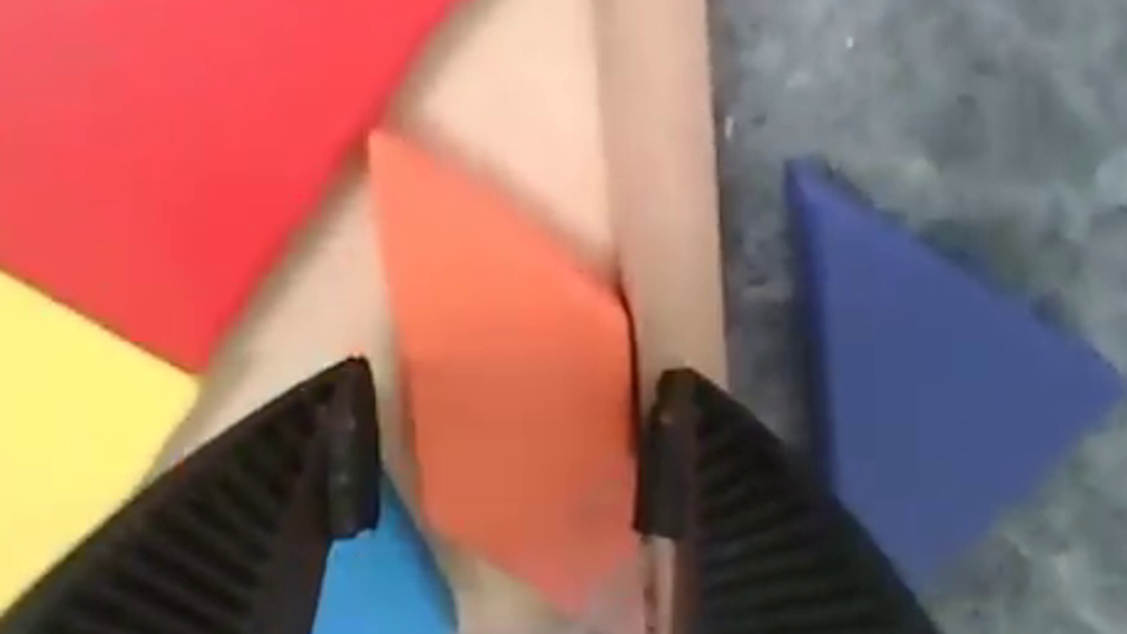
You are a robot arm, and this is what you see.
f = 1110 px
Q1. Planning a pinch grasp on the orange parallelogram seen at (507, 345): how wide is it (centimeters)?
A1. About 2.8 cm.

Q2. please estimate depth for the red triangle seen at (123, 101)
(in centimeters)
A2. That's 11.9 cm.

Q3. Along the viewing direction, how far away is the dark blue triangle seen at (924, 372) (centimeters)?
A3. Maybe 13.1 cm.

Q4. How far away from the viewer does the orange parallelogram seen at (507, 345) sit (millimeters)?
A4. Its depth is about 132 mm.

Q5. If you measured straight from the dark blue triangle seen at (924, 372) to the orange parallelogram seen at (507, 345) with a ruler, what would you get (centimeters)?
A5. ~4.9 cm

